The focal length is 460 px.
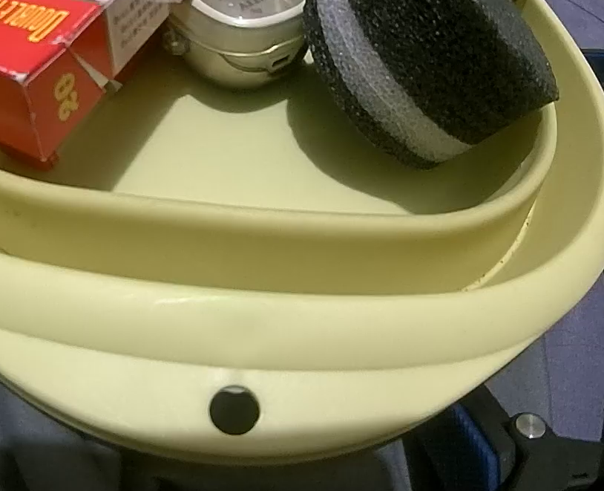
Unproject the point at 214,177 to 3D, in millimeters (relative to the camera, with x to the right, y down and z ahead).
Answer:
(-22, -17, 110)

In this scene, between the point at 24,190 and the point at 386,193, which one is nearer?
the point at 24,190

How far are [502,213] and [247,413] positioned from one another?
2.53 inches

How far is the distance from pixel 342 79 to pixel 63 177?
7.1cm

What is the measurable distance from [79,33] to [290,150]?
0.214ft

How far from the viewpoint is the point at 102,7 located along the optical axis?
0.225ft

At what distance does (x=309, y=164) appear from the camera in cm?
11.9

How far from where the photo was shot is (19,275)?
2.17 inches

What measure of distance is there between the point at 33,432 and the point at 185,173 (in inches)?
2.76

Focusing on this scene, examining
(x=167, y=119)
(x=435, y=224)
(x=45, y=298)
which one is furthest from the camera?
(x=167, y=119)

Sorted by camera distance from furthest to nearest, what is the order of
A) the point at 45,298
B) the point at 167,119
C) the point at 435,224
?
the point at 167,119 → the point at 435,224 → the point at 45,298

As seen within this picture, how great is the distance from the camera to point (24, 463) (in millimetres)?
69

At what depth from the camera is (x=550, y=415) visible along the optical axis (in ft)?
0.348

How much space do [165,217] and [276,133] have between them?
0.195ft

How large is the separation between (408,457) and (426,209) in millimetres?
63

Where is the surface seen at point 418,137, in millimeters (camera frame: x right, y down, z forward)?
(29, -25, 105)

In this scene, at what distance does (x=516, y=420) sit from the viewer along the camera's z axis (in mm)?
84

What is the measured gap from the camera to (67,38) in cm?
6.4

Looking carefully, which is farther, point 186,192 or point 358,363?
point 186,192

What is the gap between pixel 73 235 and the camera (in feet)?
0.238

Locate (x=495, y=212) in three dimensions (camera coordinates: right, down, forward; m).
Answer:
(0.041, -0.006, 0.088)

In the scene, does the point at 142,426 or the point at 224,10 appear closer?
the point at 142,426

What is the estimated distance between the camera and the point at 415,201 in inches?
4.75
